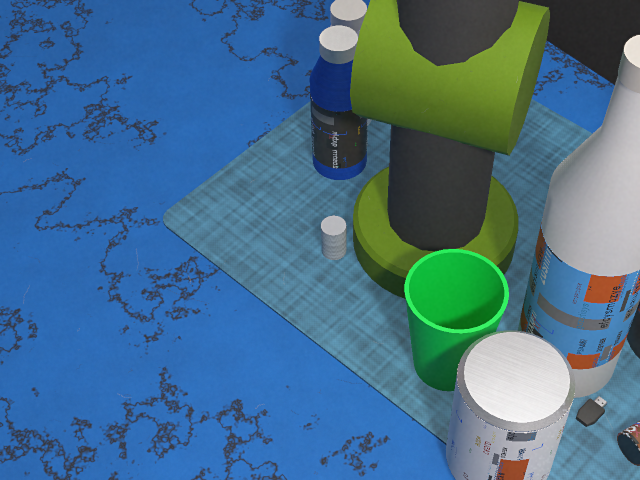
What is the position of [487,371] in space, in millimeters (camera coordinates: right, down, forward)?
(106, 83, 678)

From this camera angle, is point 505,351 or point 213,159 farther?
point 213,159

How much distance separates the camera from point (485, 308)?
2.548ft

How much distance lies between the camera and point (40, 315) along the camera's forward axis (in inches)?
33.43

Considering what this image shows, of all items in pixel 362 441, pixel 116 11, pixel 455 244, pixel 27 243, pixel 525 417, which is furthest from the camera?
pixel 116 11

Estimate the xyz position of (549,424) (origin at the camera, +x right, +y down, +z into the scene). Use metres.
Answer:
(0.140, 0.113, 0.658)

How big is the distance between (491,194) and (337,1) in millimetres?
203

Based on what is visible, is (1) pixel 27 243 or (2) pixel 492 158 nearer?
(2) pixel 492 158

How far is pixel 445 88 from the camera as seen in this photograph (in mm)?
687

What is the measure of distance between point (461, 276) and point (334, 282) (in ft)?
0.41

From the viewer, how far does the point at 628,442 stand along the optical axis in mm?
746

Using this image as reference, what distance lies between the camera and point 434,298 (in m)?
0.79

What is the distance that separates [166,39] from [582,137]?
0.41 m

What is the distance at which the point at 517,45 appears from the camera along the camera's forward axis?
675 millimetres

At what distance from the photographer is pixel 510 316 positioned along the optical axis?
32.92 inches

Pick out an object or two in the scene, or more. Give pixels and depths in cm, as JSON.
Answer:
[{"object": "bottle", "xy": [334, 108], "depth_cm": 86.1}, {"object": "can", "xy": [508, 408], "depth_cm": 66.1}]

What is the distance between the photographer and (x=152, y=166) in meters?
0.95

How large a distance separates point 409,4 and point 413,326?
0.724 ft
